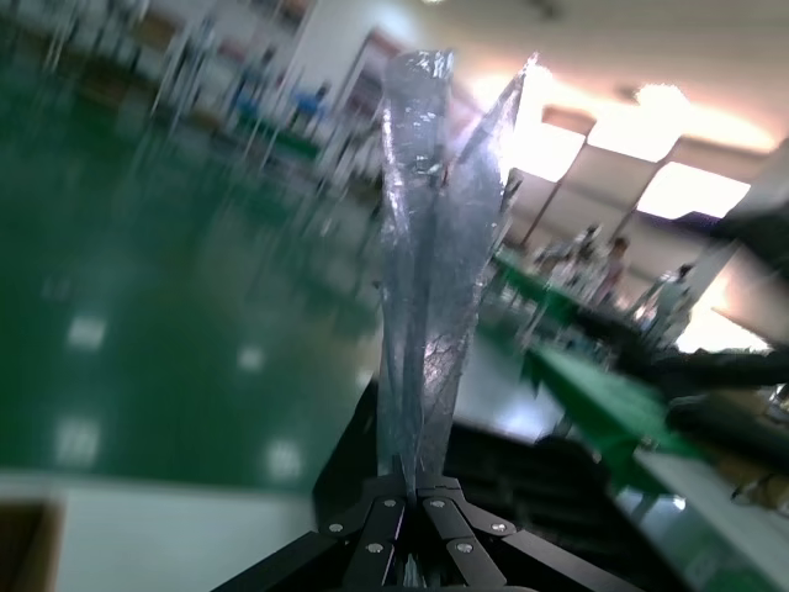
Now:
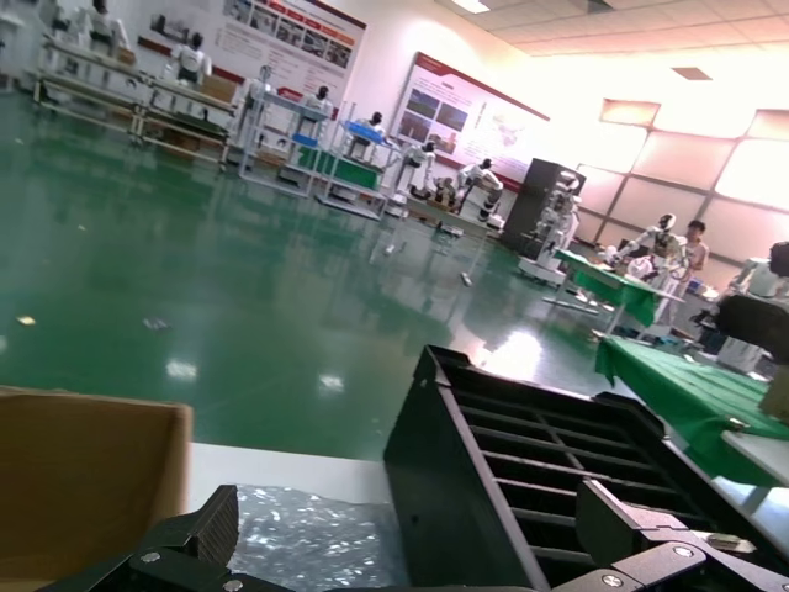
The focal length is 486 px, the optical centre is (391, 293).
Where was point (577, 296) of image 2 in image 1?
[502, 296]
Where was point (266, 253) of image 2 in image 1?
[192, 222]
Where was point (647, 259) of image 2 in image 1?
[570, 265]
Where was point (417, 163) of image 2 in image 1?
[359, 145]
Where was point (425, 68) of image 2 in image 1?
[378, 47]
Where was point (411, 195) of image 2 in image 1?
[350, 178]
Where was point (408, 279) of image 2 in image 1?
[340, 261]
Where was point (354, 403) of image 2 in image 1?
[274, 393]
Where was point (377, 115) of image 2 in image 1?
[324, 89]
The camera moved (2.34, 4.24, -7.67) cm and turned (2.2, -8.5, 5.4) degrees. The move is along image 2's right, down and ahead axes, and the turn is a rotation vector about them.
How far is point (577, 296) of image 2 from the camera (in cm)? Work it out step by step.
Match in image 1: (502, 296)
Lens distortion: small
Corrected for the turn = (502, 296) rotated by (-2.2, 8.5, -5.4) degrees = (582, 301)
Shift in x = 582 - 577 = 5 px, too small to triangulate
Estimated depth ≈ 659.6 cm
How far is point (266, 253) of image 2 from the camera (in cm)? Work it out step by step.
Match in image 1: (192, 222)
Lens distortion: small
Corrected for the turn = (192, 222) rotated by (-2.2, 8.5, -5.4) degrees = (268, 259)
Shift in y = 259 - 253 = 6 px, too small to triangulate
Estimated depth ≈ 367.6 cm
